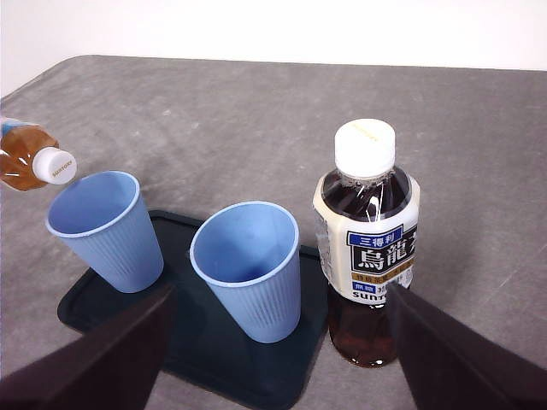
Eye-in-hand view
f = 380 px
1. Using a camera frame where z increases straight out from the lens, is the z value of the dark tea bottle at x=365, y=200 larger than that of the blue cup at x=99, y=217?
No
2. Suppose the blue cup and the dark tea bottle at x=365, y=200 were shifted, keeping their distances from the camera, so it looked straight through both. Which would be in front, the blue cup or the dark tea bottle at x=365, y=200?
The dark tea bottle
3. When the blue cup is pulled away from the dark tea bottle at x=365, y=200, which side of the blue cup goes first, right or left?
Left
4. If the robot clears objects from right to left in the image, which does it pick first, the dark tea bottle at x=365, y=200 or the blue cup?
The dark tea bottle
